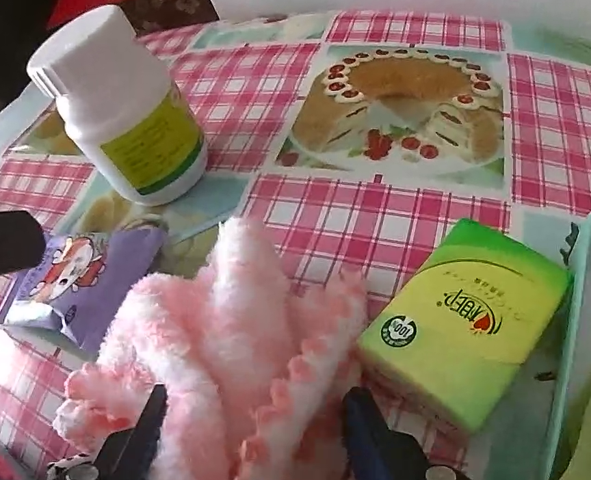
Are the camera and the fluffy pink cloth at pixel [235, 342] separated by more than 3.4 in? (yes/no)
Yes

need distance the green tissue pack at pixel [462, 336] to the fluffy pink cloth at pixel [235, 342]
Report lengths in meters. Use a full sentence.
Between the green tissue pack at pixel [462, 336] and the fluffy pink cloth at pixel [235, 342], the distance is 0.066 m.

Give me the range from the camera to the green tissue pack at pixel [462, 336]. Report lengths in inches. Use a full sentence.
From the lens, the green tissue pack at pixel [462, 336] is about 4.5 in away.

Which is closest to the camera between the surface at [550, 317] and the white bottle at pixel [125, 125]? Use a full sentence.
Of the surface at [550, 317] and the white bottle at pixel [125, 125], nearest the camera position is the surface at [550, 317].

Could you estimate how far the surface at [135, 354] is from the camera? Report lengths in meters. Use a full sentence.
In this image, the depth of the surface at [135, 354] is roughly 0.121 m.

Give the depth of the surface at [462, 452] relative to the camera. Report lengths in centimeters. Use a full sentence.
From the lens, the surface at [462, 452] is about 11.3 cm away.

